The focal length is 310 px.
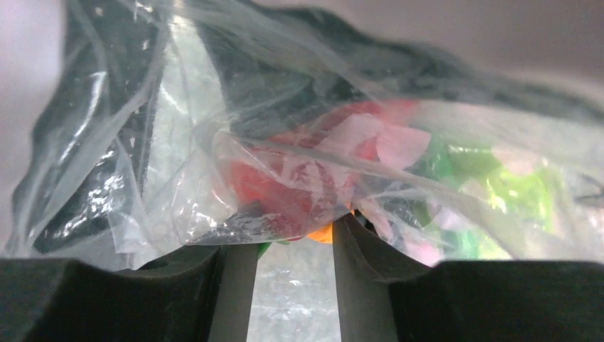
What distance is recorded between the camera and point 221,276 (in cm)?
7.8

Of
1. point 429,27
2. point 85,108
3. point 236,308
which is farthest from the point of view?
point 429,27

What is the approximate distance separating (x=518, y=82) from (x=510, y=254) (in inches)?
5.54

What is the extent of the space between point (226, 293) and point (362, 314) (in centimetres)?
3.9

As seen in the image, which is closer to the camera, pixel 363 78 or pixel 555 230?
pixel 363 78

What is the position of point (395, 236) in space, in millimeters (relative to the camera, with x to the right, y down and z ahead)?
(63, 48, 222)

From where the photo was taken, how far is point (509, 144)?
24.4 cm

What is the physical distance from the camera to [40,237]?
0.640ft

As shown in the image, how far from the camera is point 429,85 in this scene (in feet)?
0.744

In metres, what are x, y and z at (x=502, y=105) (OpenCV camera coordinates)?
(0.151, -0.049, 0.238)

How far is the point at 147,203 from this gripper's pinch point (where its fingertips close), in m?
0.118

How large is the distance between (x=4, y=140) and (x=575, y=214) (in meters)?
0.423

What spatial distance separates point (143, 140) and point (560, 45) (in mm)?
307

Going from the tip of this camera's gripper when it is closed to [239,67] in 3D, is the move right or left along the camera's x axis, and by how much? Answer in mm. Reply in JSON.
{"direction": "left", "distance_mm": 40}

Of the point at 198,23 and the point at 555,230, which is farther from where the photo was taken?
the point at 555,230

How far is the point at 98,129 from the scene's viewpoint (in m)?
0.195

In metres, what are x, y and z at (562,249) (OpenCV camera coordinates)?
(0.223, 0.070, 0.267)

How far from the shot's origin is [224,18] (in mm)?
203

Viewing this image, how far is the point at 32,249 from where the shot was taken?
195 millimetres

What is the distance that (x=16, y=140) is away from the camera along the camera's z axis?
0.185 meters

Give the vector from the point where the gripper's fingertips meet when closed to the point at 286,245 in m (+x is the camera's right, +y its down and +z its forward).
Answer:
(-0.010, 0.038, 0.083)

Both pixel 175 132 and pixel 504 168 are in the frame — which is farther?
pixel 504 168

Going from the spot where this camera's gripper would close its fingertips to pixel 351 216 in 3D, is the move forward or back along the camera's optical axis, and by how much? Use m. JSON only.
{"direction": "back", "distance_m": 0.029}

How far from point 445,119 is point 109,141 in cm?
23.4

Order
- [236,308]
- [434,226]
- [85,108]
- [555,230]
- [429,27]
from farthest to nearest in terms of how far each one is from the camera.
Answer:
[555,230] > [434,226] > [429,27] > [85,108] > [236,308]

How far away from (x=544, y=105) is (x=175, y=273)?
0.289 metres

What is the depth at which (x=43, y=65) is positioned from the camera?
180 mm
